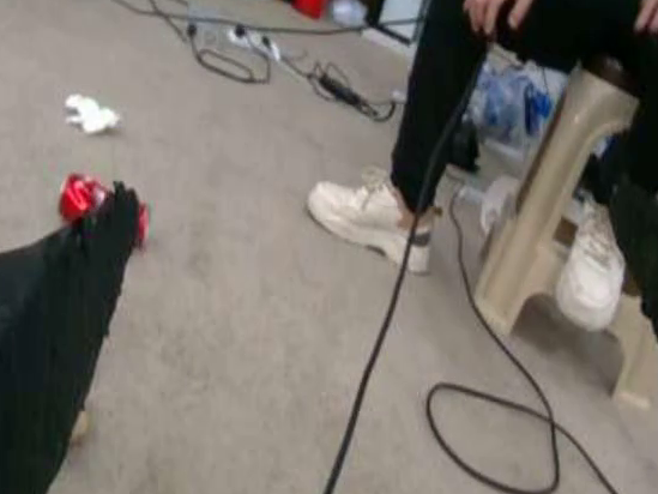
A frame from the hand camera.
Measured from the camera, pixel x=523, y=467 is 879 mm away.
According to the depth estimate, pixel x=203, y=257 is 967 mm from the camera.
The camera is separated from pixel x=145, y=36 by 1818 mm.
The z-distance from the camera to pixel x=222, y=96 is 1660 mm.
